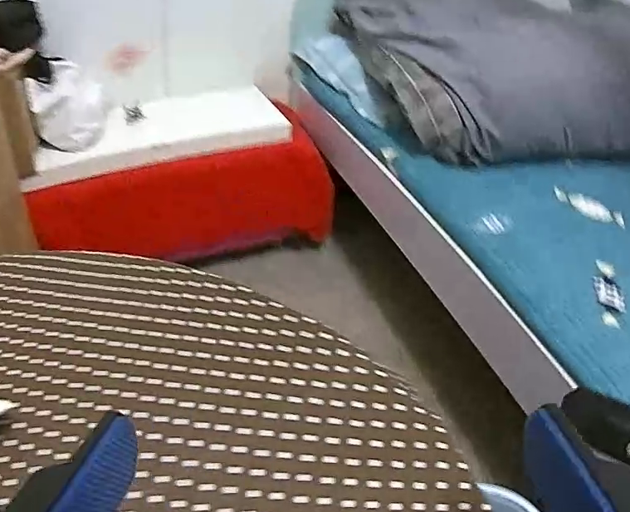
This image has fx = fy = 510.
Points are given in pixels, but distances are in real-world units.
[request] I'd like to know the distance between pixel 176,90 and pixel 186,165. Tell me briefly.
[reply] I get 35.9 cm.
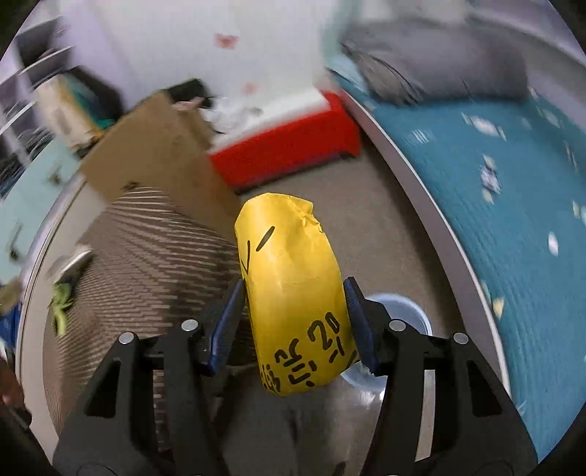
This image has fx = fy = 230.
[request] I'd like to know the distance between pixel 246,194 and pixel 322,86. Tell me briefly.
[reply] I get 83.5 cm.
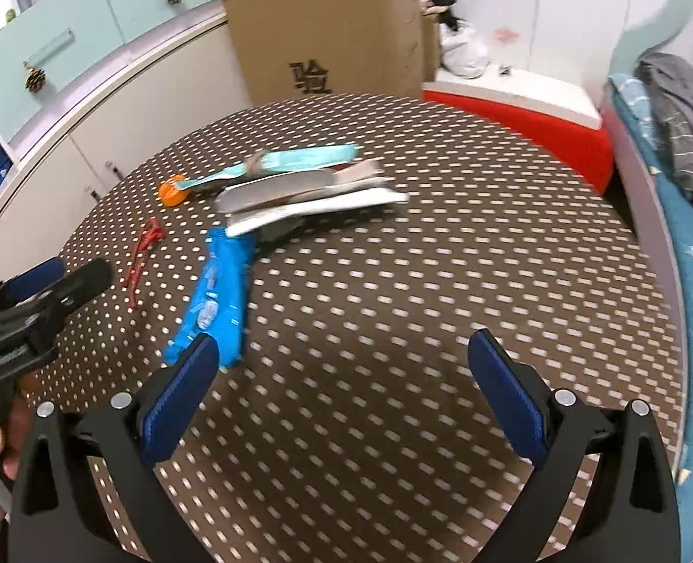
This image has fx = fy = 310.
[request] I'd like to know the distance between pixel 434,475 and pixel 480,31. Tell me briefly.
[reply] I get 139.5 cm.
